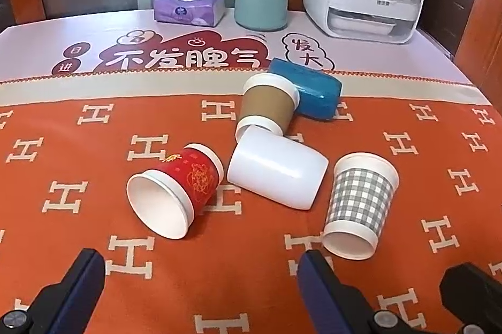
Q1. Which thirds line would the red paper cup at (167, 194) have to cross the centre of the frame to reach: right or left?
A1. Right.

Q2. Cutting away the image from the bottom up, is the brown cup at (271, 98) gone before the red paper cup at (167, 194)?
A2. No.

Q3. If the red paper cup at (167, 194) tows the brown cup at (271, 98) behind it, which way is the pair heading in the image, left or right?
A3. Left.

